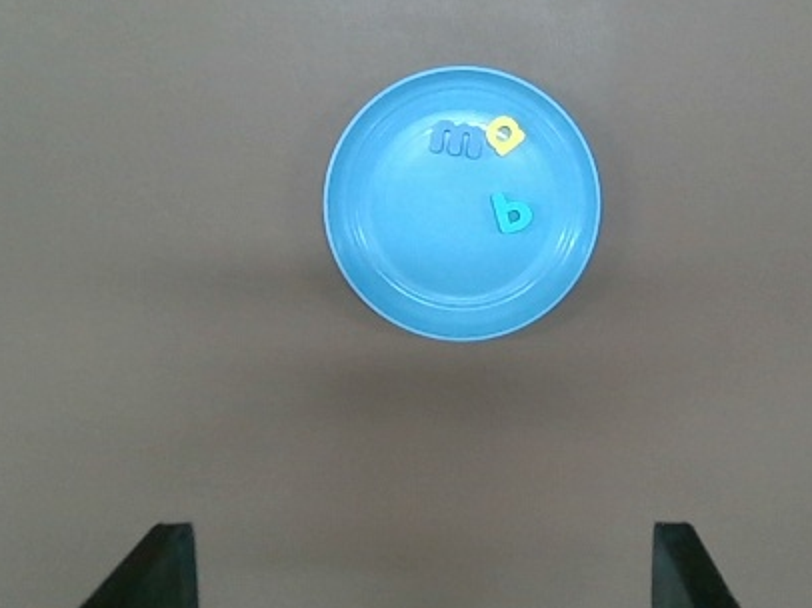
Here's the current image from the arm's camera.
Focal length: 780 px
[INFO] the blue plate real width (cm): 19.6
